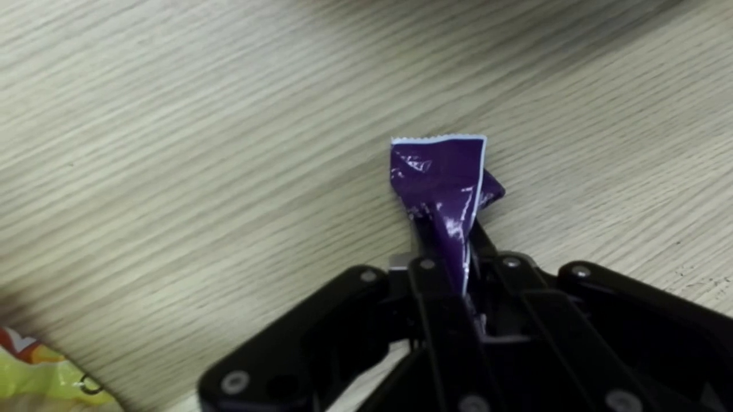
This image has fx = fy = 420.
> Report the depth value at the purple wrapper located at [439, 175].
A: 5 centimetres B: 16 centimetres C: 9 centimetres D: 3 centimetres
B: 16 centimetres
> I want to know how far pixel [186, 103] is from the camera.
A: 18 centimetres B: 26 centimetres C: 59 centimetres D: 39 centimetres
A: 18 centimetres
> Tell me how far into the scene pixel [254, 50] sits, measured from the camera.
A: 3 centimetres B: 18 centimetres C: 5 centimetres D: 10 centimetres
B: 18 centimetres
